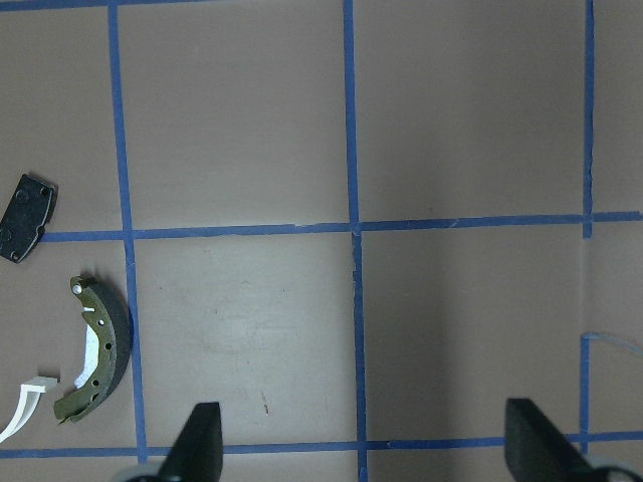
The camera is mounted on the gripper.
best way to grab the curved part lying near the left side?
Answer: Pinch across its narrow width, mid-arc.
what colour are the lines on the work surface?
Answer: The lines are blue.
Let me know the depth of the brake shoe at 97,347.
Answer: 48.9 centimeters
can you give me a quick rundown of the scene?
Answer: A flat tan surface is marked out in a grid, with most of it left empty. A few loose parts sit along the left side: a dark flat piece with holes, a curved arc-shaped piece and a pale curved piece. Two dark gripper fingers show at the bottom edge.
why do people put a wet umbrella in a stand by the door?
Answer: So it can drip dry in one spot instead of getting water all over the floor.
